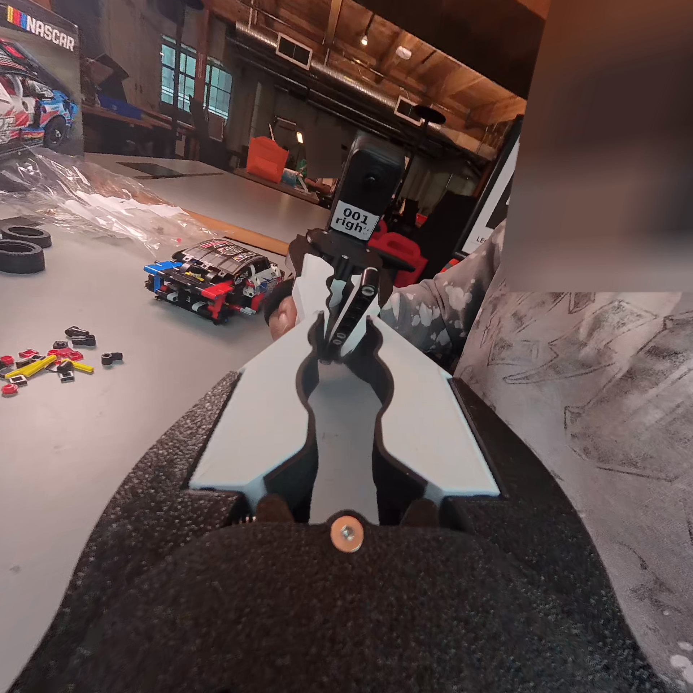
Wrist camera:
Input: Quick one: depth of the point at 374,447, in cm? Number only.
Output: 7.5
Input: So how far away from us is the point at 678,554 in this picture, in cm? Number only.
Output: 16.3
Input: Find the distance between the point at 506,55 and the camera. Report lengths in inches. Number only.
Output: 128.2
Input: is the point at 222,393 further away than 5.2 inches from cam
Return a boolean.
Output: False
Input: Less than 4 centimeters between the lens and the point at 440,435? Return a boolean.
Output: False
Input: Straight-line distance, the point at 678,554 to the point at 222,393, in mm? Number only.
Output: 257
